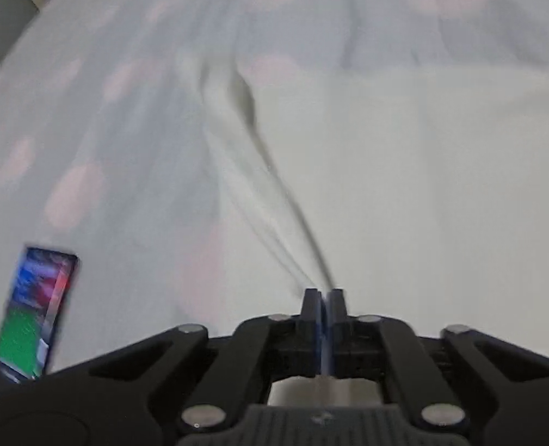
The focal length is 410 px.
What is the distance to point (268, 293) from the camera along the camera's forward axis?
218 millimetres

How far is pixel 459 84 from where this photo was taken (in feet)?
0.79

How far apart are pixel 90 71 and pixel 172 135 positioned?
0.792ft

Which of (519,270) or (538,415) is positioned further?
(519,270)

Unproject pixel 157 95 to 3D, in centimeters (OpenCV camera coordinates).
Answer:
(-11.2, -11.7, 35.7)

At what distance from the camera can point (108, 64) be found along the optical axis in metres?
0.44

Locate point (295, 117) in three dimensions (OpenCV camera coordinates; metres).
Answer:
(0.014, -0.073, 0.275)

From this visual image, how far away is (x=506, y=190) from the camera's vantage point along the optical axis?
19.5 cm

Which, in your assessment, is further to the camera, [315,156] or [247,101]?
[247,101]

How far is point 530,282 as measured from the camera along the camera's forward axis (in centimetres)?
16.8

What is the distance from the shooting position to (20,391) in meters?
0.06

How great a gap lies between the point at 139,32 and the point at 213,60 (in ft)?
0.60

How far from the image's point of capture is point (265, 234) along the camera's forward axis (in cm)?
23.5

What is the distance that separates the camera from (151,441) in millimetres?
52

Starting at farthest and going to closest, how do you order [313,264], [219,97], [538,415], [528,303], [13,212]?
1. [13,212]
2. [219,97]
3. [313,264]
4. [528,303]
5. [538,415]

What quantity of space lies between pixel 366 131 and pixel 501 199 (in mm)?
96

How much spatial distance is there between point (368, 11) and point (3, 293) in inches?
16.41

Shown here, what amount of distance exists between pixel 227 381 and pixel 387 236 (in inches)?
6.20

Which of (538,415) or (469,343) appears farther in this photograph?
(469,343)

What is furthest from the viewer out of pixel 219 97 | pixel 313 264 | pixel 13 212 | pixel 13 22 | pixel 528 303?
pixel 13 22

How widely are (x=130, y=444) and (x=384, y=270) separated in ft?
0.55

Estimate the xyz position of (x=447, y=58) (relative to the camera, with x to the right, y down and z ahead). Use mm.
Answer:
(123, -120, 258)

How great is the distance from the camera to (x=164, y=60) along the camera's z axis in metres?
0.39
